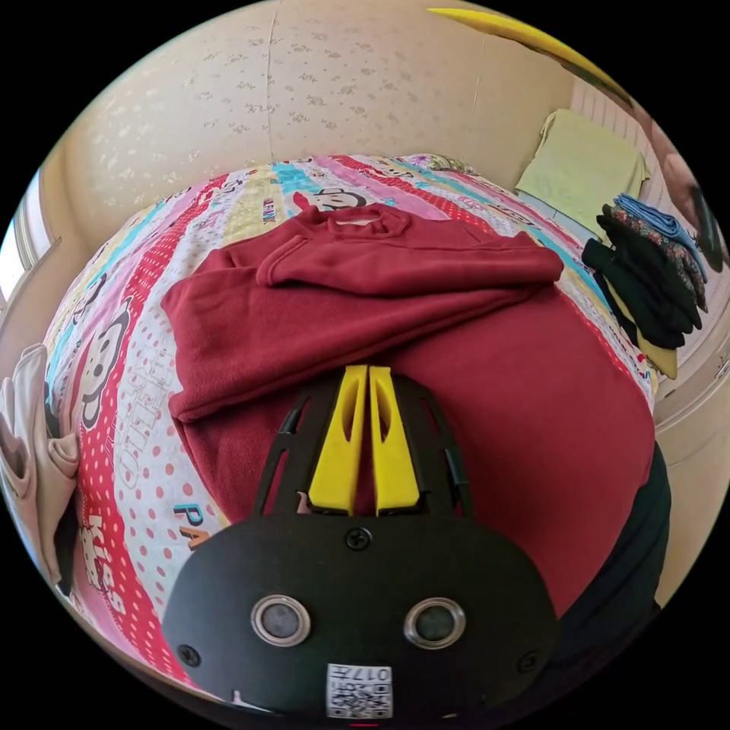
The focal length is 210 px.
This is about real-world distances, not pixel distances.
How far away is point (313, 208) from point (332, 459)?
391mm

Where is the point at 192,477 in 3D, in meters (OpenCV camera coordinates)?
(-0.125, 0.074, 0.111)

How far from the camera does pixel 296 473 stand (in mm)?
68

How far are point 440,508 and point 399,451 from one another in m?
0.026

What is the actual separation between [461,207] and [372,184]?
297mm

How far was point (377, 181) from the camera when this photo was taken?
575 millimetres

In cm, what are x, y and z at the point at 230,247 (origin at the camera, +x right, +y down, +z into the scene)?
(-19.6, -17.9, 23.6)

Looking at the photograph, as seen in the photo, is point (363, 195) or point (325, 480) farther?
point (363, 195)

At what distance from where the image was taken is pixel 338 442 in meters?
0.080

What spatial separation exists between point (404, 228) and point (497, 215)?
1.355ft

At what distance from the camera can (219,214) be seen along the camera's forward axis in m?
0.331

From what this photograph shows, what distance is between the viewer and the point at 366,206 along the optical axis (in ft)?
1.148

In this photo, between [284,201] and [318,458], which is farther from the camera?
[284,201]

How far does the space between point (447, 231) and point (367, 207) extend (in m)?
0.164

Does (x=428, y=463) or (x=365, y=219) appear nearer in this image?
(x=428, y=463)

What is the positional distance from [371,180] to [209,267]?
2.288 ft

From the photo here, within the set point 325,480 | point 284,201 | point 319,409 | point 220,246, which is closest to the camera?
point 325,480

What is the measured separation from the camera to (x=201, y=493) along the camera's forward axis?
10.7cm

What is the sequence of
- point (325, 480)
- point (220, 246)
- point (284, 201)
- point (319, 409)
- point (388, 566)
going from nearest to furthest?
point (388, 566) → point (325, 480) → point (319, 409) → point (220, 246) → point (284, 201)

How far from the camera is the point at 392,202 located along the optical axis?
16.16 inches

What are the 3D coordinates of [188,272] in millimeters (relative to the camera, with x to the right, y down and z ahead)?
(-257, -145, 223)

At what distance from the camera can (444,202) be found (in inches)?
18.06

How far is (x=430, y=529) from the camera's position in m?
0.047
